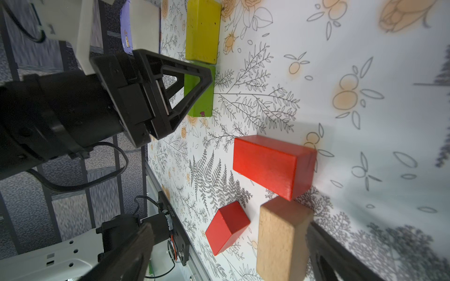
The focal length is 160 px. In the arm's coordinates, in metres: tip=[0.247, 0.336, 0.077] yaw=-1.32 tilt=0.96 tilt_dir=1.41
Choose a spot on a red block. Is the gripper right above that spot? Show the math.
Red block: at (277, 163)
Spot straight below the gripper: (269, 209)
Error right in the picture ≈ 0.007 m
Error up in the picture ≈ 0.035 m
Picture right, in the arm's axes = (cos(yaw), sin(yaw)) = (cos(-1.32), sin(-1.32)) = (0.248, -0.969)
Picture up, in the arm's axes = (-sin(yaw), cos(yaw)) = (0.969, 0.248)
Move = error right × picture right + error up × picture up = 0.007 × (0.248, -0.969) + 0.035 × (0.969, 0.248) = (0.036, 0.002) m
Goal = tip + move = (0.247, 0.336) + (0.036, 0.002) = (0.283, 0.338) m
Length of the move = √(0.036² + 0.002²) = 0.036 m
Lined up (within 0.02 m)? 0.036 ≥ 0.02, so no
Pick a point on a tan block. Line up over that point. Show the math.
Tan block: at (285, 217)
Spot straight below the gripper: (269, 209)
Error right in the picture ≈ 0.012 m
Error up in the picture ≈ -0.001 m
Picture right, in the arm's axes = (cos(yaw), sin(yaw)) = (cos(-1.32), sin(-1.32)) = (0.248, -0.969)
Picture up, in the arm's axes = (-sin(yaw), cos(yaw)) = (0.969, 0.248)
Move = error right × picture right + error up × picture up = 0.012 × (0.248, -0.969) + (-0.001) × (0.969, 0.248) = (0.002, -0.012) m
Goal = tip + move = (0.247, 0.336) + (0.002, -0.012) = (0.249, 0.324) m
Length of the move = √(0.002² + (-0.012)²) = 0.012 m
Lined up before moving (within 0.02 m)? 0.012 < 0.02, so yes
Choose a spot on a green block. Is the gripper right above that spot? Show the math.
Green block: at (202, 108)
Spot straight below the gripper: (269, 209)
Error right in the picture ≈ -0.117 m
Error up in the picture ≈ 0.075 m
Picture right, in the arm's axes = (cos(yaw), sin(yaw)) = (cos(-1.32), sin(-1.32)) = (0.248, -0.969)
Picture up, in the arm's axes = (-sin(yaw), cos(yaw)) = (0.969, 0.248)
Move = error right × picture right + error up × picture up = -0.117 × (0.248, -0.969) + 0.075 × (0.969, 0.248) = (0.044, 0.132) m
Goal = tip + move = (0.247, 0.336) + (0.044, 0.132) = (0.291, 0.468) m
Length of the move = √(0.044² + 0.132²) = 0.139 m
Lined up (within 0.02 m)? 0.139 ≥ 0.02, so no
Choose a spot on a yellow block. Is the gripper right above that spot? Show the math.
Yellow block: at (204, 10)
Spot straight below the gripper: (269, 209)
Error right in the picture ≈ -0.096 m
Error up in the picture ≈ 0.173 m
Picture right, in the arm's axes = (cos(yaw), sin(yaw)) = (cos(-1.32), sin(-1.32)) = (0.248, -0.969)
Picture up, in the arm's axes = (-sin(yaw), cos(yaw)) = (0.969, 0.248)
Move = error right × picture right + error up × picture up = -0.096 × (0.248, -0.969) + 0.173 × (0.969, 0.248) = (0.144, 0.136) m
Goal = tip + move = (0.247, 0.336) + (0.144, 0.136) = (0.391, 0.472) m
Length of the move = √(0.144² + 0.136²) = 0.198 m
Lined up (within 0.02 m)? 0.198 ≥ 0.02, so no
